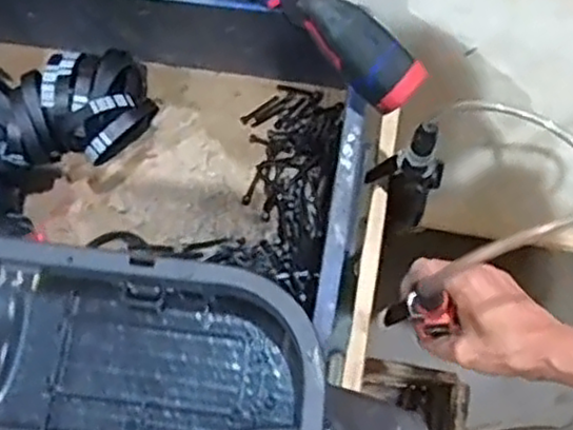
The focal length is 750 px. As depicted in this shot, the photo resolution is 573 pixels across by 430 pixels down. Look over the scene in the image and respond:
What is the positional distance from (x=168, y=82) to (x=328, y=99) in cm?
18.6

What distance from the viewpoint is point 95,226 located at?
830 mm

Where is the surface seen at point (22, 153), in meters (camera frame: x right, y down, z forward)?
(-0.271, -0.063, 0.785)

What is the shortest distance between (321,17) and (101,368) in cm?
34.1

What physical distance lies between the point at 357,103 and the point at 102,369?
0.34 meters

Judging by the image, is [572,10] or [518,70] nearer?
[572,10]

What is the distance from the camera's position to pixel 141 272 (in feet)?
1.56

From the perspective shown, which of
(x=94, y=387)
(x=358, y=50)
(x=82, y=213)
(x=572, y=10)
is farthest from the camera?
(x=82, y=213)

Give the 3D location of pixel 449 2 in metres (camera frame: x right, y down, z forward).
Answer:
(0.161, -0.210, 0.752)

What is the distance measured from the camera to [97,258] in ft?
1.57

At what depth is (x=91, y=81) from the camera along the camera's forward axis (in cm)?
78.9

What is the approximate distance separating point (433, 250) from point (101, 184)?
0.67 m

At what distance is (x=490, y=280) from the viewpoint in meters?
0.60

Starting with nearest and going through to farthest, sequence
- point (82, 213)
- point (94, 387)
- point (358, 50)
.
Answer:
point (94, 387) → point (358, 50) → point (82, 213)

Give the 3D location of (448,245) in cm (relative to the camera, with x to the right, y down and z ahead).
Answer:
(28.2, 5.3, 131.0)

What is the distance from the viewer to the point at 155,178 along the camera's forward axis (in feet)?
2.79

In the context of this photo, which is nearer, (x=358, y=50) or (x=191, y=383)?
(x=191, y=383)

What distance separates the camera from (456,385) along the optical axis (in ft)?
2.45

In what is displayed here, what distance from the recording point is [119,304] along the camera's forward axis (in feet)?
1.65

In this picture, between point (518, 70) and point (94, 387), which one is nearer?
point (94, 387)

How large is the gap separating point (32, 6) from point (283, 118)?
11.38 inches

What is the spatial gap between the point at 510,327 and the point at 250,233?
1.117 feet

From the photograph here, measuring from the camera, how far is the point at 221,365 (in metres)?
0.49
